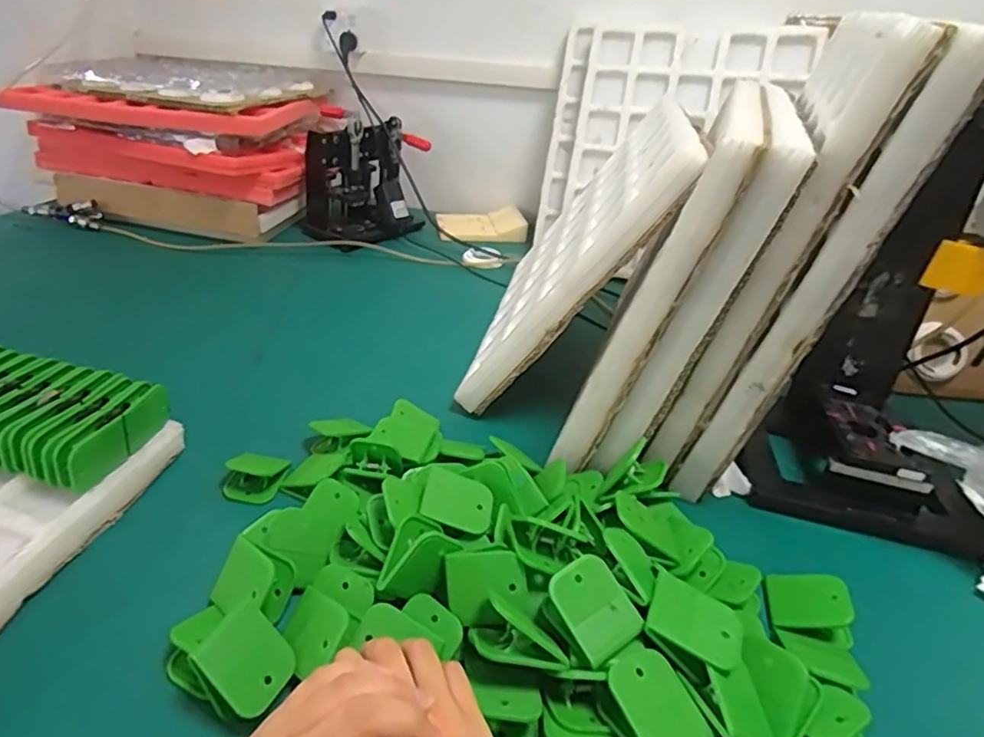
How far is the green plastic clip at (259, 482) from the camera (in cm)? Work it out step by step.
Opposite edges: (225, 467), (289, 467)
Physical size ≈ 6.0 cm
Size in pixels = 289 − 225 = 64 px
Focal length ≈ 610 px
Distance from the camera = focal length × physical size / size in pixels = 610 × 6.0 / 64 = 57.2 cm
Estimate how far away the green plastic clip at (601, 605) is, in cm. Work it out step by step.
Opposite edges: (561, 569), (621, 650)
Physical size ≈ 6.7 cm
Size in pixels = √((621 − 561)² + (650 − 569)²) = 101 px
Distance from the camera = focal length × physical size / size in pixels = 610 × 6.7 / 101 = 40.5 cm
